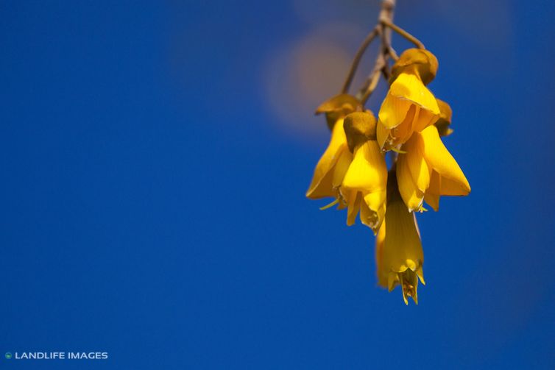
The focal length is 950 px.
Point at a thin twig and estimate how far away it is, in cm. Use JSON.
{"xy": [358, 58], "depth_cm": 32.0}
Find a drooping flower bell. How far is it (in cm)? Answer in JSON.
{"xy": [400, 247], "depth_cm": 27.7}
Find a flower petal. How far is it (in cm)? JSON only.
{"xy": [327, 164], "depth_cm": 28.9}
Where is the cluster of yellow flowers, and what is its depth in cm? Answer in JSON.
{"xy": [405, 172], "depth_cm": 27.6}
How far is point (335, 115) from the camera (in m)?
0.311
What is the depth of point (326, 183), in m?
0.290
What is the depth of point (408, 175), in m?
0.275
